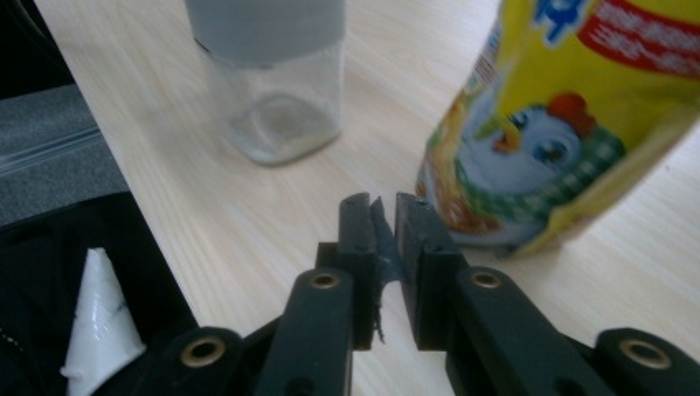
Along the camera's viewing axis, the yellow seasoning pouch at (x=563, y=124) is 11.1 centimeters out.
Pixel (x=354, y=22) has a depth from the camera of 37.4 centimeters.
The depth gap between pixel (x=512, y=103) and the farther pixel (x=157, y=169) is 9.9 centimeters.
Of the pair pixel (x=223, y=251) and pixel (x=48, y=174), the one farther out is pixel (x=48, y=174).
